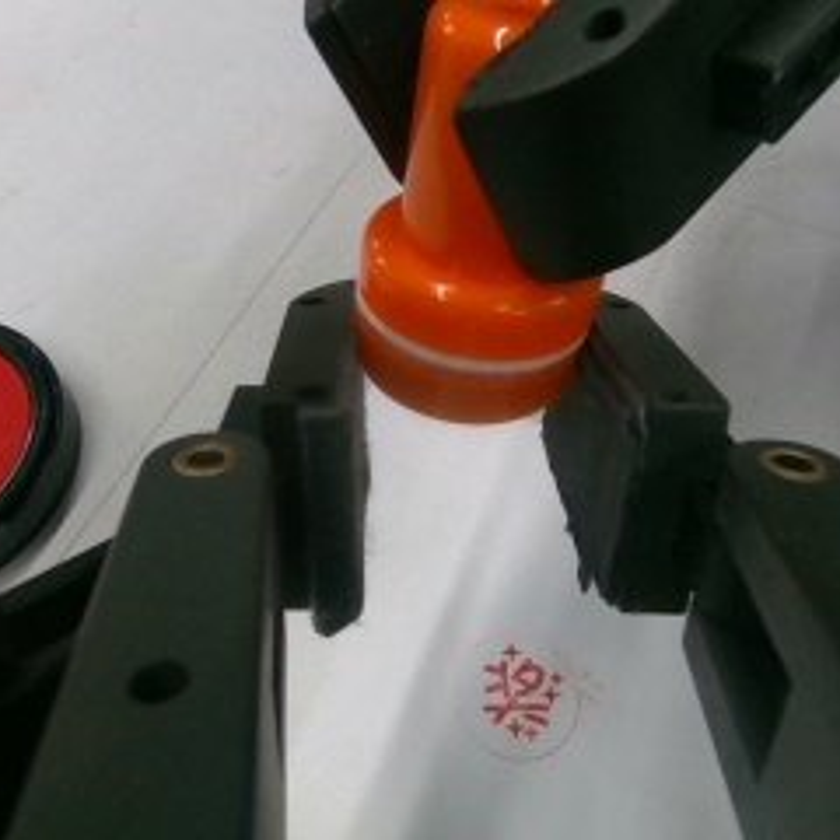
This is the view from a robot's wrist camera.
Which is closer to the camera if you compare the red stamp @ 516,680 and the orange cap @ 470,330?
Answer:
orange cap
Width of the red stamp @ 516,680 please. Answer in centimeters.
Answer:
2.3
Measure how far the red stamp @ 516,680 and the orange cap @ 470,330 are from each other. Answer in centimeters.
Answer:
9.1
